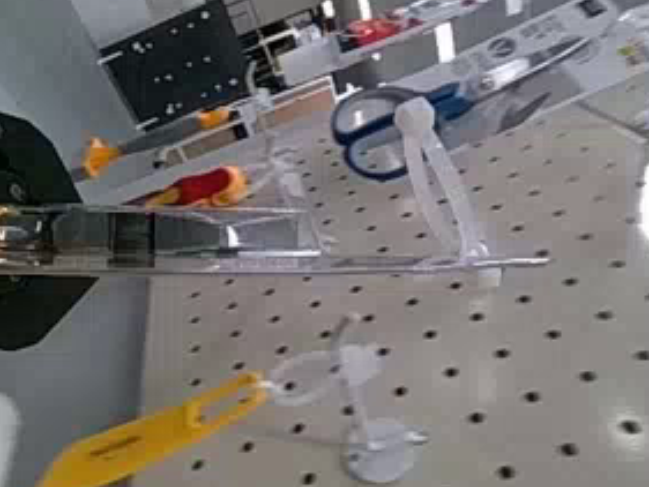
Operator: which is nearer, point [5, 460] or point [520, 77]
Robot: point [5, 460]
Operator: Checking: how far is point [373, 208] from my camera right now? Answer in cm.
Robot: 40.3
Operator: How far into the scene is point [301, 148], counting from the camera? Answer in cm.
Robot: 51.9
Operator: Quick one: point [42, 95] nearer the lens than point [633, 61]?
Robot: no
